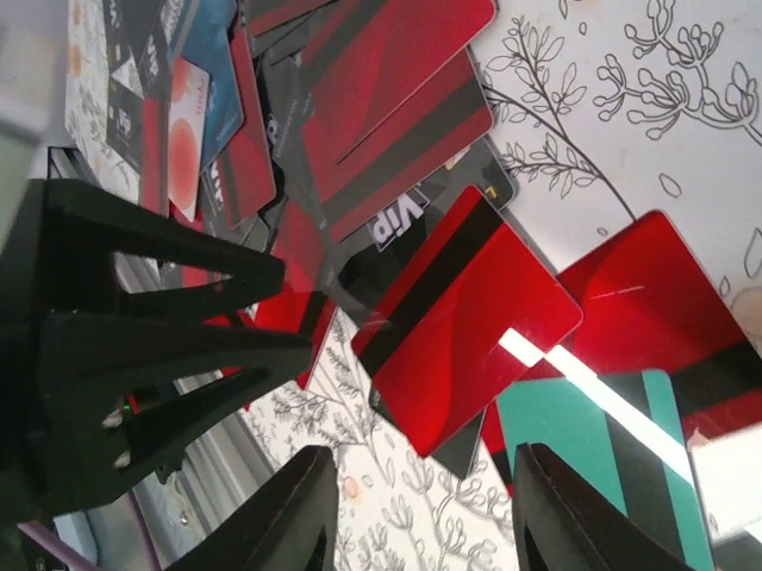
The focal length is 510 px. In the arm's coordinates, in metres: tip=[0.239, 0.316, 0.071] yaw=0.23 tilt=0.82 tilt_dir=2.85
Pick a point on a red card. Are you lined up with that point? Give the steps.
Red card: pixel (476, 290)
Going straight down, the gripper lands at: (588, 401)
Offset right in the image ≈ -0.036 m
Offset up in the image ≈ 0.029 m
Image right, in the arm's axes = (cos(yaw), sin(yaw)) = (cos(0.23), sin(0.23)) = (0.974, 0.228)
Image up, in the arm's axes = (-sin(yaw), cos(yaw)) = (-0.228, 0.974)
Move = offset right × image right + offset up × image up = -0.036 × (0.974, 0.228) + 0.029 × (-0.228, 0.974) = (-0.042, 0.020) m
Goal = tip + move = (0.239, 0.316) + (-0.042, 0.020) = (0.197, 0.336) m
Distance to move = √((-0.042)² + 0.020²) = 0.047 m
Lined up (within 0.02 m)? 0.047 ≥ 0.02, so no
